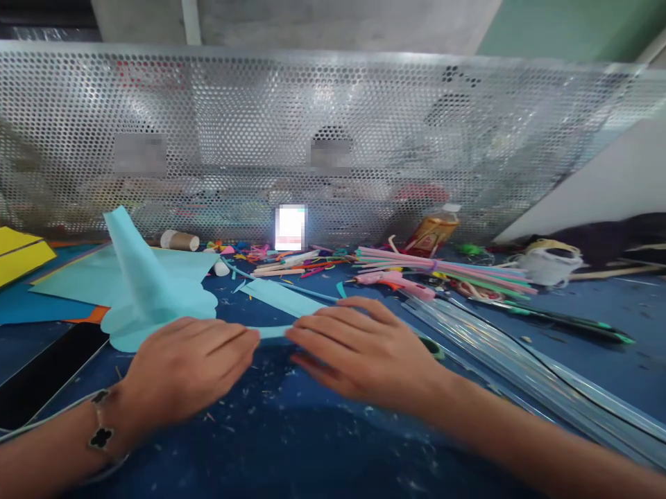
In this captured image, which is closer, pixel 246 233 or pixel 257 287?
pixel 257 287

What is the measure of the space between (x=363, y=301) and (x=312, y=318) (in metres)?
0.058

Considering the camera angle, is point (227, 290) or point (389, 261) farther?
point (389, 261)

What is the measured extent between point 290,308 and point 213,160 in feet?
3.276

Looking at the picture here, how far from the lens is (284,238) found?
53.2 cm

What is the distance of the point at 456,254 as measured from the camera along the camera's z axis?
71.7 centimetres

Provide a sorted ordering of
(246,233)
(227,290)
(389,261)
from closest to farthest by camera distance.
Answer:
(227,290) < (389,261) < (246,233)

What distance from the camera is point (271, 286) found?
1.385 feet

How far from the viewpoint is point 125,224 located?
0.166m

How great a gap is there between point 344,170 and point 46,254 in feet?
3.436

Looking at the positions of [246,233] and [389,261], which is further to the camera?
[246,233]

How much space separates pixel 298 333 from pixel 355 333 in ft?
0.169

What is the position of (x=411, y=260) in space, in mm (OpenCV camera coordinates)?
(159, 32, 561)

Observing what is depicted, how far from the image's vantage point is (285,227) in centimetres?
53.1

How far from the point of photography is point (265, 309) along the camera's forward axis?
1.207ft

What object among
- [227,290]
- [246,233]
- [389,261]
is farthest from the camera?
[246,233]

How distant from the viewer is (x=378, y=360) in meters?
0.203

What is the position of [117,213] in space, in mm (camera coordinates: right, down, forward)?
(-201, -46, 154)

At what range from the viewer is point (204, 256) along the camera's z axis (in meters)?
0.418

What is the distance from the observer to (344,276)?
0.522 metres

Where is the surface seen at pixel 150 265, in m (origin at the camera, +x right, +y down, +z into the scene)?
(-0.214, 0.027, 0.209)

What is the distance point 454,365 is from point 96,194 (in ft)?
4.110

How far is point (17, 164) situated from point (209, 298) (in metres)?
1.211
